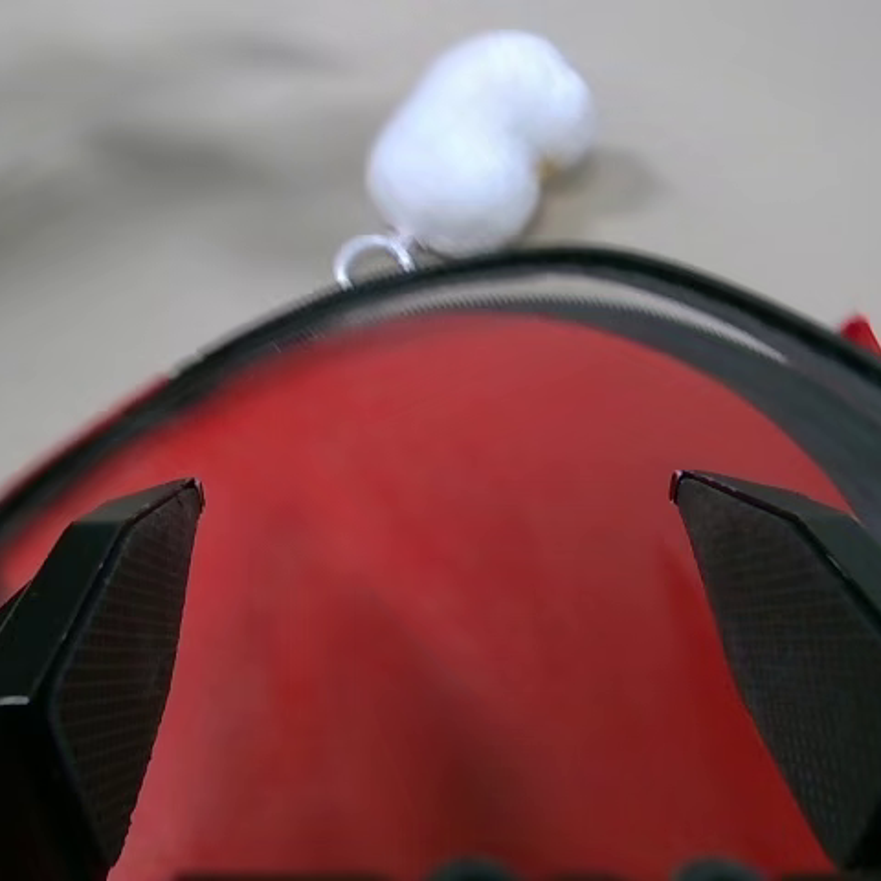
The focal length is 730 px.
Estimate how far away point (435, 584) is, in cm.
11.2
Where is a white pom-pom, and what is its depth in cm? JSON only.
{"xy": [500, 114], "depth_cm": 19.8}
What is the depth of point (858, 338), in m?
0.167
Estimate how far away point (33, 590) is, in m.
0.069
